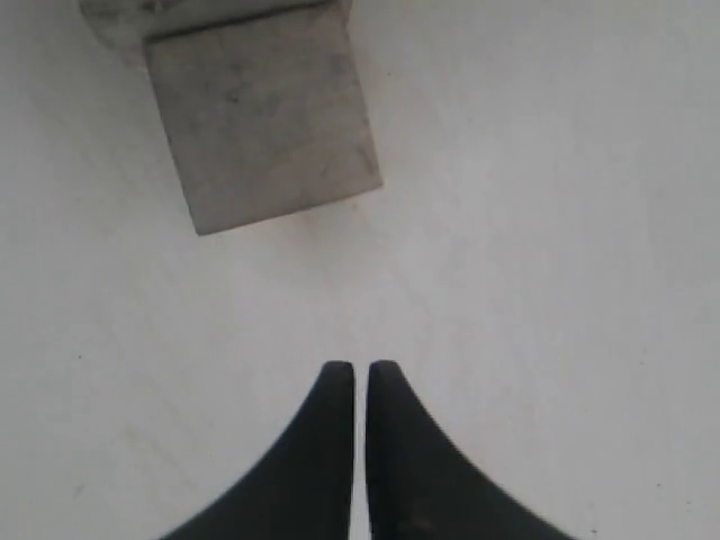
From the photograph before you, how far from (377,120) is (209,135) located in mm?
56

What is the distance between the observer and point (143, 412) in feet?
0.487

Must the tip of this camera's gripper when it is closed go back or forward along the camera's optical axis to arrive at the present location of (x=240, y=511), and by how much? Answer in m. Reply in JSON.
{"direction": "back", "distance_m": 0.054}

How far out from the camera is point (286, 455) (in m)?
0.080

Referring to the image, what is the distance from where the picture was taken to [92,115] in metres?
0.142

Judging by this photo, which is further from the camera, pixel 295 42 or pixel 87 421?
pixel 87 421

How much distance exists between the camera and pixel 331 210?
0.490 ft

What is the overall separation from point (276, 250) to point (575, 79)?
0.308 feet

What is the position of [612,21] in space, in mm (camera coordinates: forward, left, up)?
(152, -69, 62)

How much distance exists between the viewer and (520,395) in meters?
0.159

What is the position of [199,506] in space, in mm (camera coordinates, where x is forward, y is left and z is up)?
(152, 43, -70)

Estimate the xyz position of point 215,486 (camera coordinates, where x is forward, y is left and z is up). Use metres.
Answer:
(0.152, 0.039, -0.065)

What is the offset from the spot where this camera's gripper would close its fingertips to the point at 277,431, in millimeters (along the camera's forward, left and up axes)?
(32, 22, -18)

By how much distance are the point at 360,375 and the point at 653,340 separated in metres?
0.097

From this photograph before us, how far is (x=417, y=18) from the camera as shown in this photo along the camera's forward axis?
0.147 metres

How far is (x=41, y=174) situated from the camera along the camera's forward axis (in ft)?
0.464

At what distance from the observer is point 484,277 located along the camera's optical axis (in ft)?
0.508

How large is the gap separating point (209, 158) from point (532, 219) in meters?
0.092

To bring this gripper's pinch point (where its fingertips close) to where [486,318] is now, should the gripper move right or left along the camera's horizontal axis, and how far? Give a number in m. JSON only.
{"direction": "right", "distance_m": 0.037}

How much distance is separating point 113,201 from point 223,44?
0.061 meters

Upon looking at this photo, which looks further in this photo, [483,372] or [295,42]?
[483,372]

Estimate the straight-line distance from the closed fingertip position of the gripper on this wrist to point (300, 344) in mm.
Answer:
35

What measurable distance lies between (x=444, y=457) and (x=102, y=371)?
4.08 inches

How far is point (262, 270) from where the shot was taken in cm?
14.9
